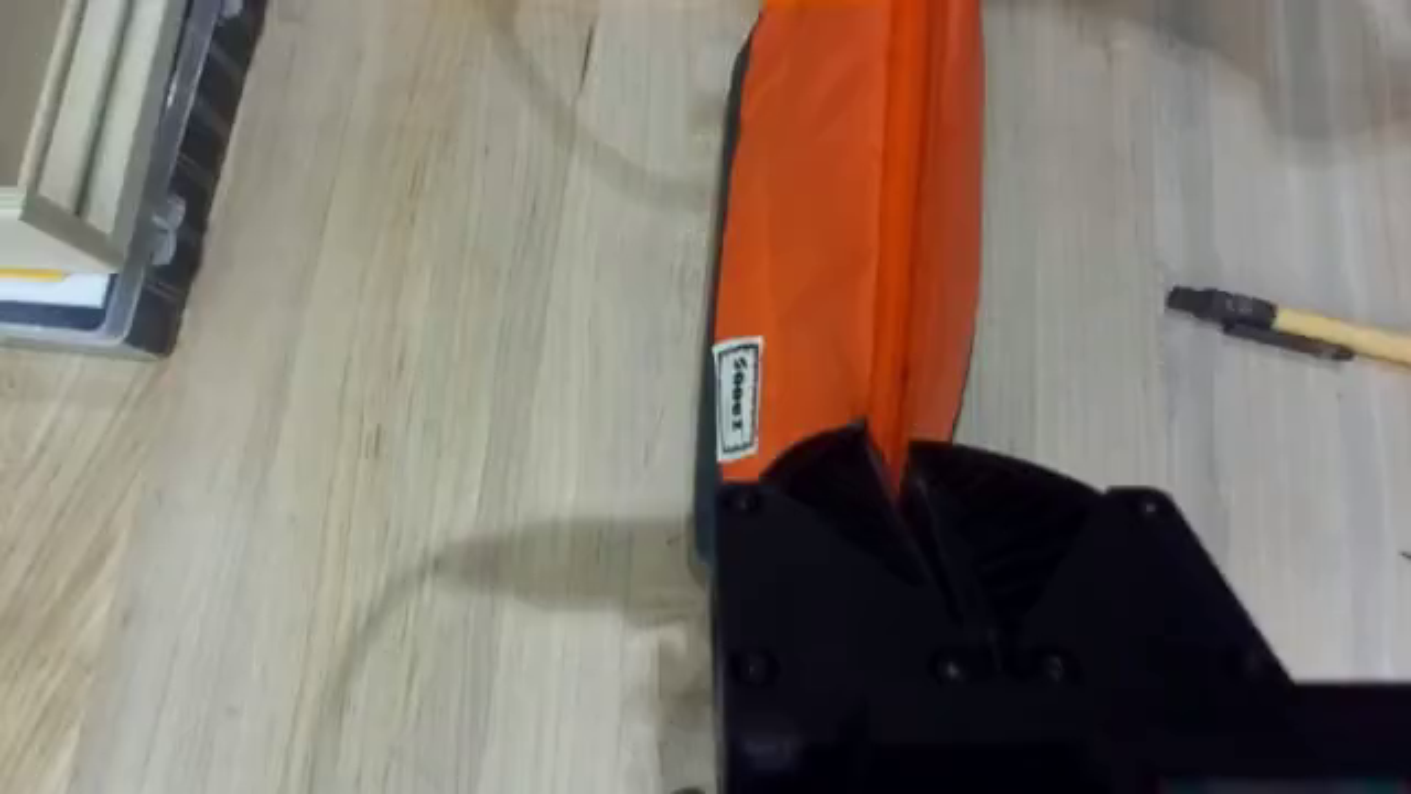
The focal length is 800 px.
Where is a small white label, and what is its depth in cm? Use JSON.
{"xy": [737, 351], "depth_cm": 23.2}
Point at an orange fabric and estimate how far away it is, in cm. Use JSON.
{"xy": [849, 256], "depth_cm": 21.0}
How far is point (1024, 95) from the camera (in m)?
0.33
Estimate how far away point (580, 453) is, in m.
0.29
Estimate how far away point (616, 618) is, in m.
0.28
